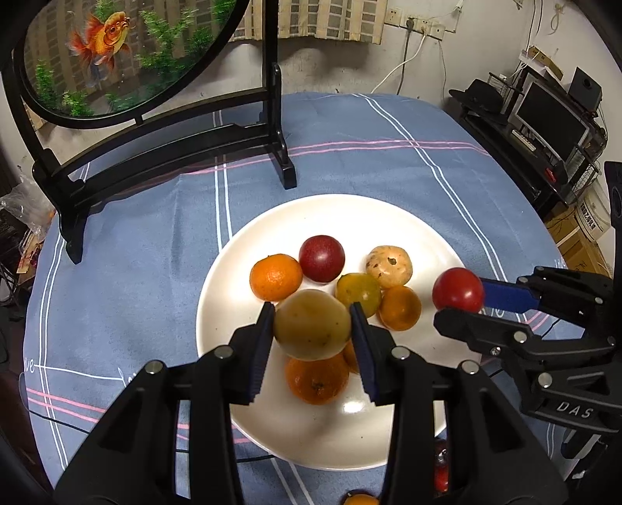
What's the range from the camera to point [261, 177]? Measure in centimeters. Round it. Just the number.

31

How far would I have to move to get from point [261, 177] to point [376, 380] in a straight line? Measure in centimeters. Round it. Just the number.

29

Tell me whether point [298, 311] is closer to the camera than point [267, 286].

Yep

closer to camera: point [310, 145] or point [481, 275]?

point [481, 275]

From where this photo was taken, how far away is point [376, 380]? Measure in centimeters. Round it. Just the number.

7

